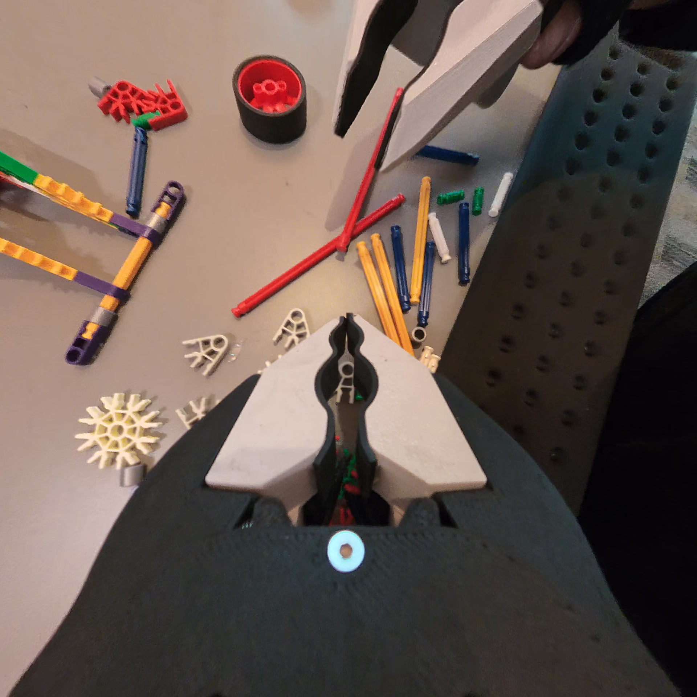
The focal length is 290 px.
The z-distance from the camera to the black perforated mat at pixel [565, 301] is 6.9 inches.
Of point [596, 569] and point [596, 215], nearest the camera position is point [596, 569].
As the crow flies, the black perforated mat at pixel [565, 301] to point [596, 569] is 6.5 inches.
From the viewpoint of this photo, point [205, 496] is 2.4 inches away.
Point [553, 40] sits 4.2 inches from the camera.
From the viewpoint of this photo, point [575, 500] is 6.1 inches away.
